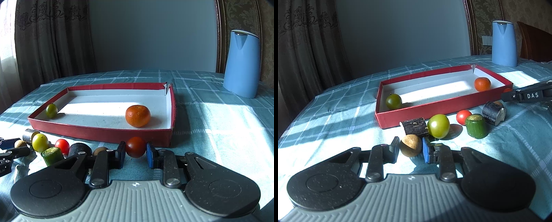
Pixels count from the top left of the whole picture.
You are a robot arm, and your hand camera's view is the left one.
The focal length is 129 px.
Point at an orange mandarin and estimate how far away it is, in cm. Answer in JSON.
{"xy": [137, 115], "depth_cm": 21.4}
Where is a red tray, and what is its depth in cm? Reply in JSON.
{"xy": [102, 134], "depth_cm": 18.8}
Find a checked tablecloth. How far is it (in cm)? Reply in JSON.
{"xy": [214, 123], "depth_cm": 21.9}
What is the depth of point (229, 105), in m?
0.276
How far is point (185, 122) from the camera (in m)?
0.233
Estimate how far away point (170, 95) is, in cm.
29.0
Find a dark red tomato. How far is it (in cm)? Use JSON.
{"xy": [136, 147], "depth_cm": 12.5}
